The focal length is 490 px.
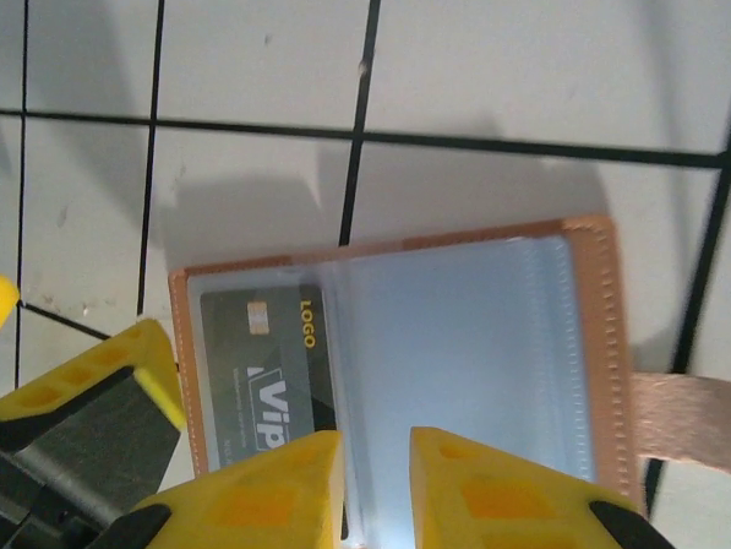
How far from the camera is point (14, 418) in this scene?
0.128 m

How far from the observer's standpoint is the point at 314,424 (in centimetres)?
16.2

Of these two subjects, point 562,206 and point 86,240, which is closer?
point 562,206

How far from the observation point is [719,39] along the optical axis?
11.0cm

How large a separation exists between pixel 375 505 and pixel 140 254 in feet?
0.470

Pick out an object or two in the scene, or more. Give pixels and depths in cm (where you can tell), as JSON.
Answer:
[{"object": "dark card", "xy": [271, 387], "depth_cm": 17.1}, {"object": "clear sleeve", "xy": [463, 344]}]

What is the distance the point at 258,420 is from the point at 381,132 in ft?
0.359

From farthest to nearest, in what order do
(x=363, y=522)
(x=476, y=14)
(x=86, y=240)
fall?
(x=86, y=240) → (x=363, y=522) → (x=476, y=14)

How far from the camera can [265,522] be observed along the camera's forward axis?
0.061m

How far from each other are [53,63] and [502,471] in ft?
0.883

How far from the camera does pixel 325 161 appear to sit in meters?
0.163

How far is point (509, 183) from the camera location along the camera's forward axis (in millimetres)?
135

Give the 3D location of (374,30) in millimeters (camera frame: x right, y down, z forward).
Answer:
(3, -77, 151)

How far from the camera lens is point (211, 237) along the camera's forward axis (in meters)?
0.190

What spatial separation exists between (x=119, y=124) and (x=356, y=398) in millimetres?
160

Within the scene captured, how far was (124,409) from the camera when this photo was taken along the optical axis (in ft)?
0.474

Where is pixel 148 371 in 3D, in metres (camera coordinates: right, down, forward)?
(-0.069, 0.031, 0.152)

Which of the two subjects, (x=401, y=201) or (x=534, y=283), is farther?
(x=401, y=201)
